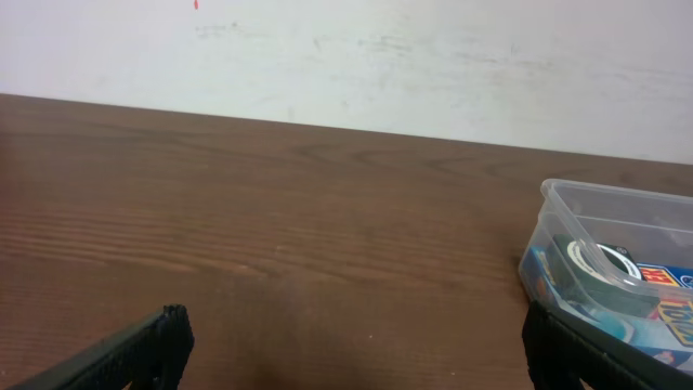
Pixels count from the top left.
How far do I shift left or right to line up with the container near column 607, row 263?
A: right 17.9 centimeters B: left 17.9 centimeters
Answer: A
What is the remaining forward travel for the fingers to reach the container?
A: 6.1 centimeters B: 12.4 centimeters
Answer: B
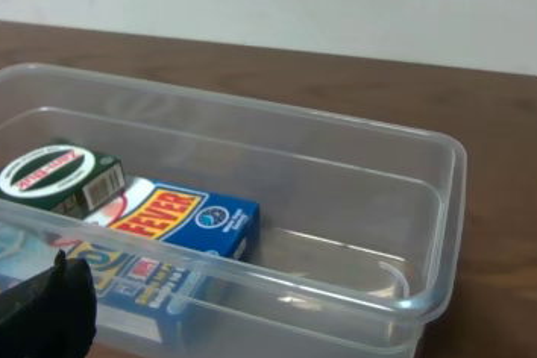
How far do I shift left or right to line up with the container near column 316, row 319?
Answer: left 0.9 centimeters
What is the remaining forward travel for the fingers to reach the container?
A: 7.5 centimeters B: 3.7 centimeters C: 15.0 centimeters D: 1.9 centimeters
Answer: A
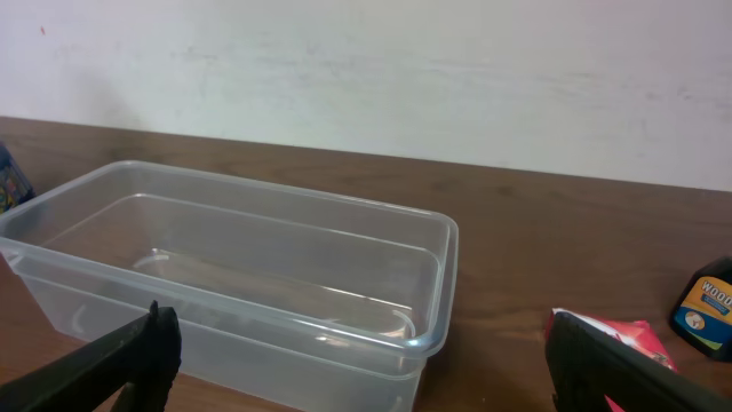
How far do I shift left or right to line up with the container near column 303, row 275?
A: left 5.7 centimeters B: right 5.7 centimeters
Answer: A
What is the remaining forward travel for the fingers to reach the container?
A: 21.6 centimeters B: 14.5 centimeters C: 9.8 centimeters
Answer: A
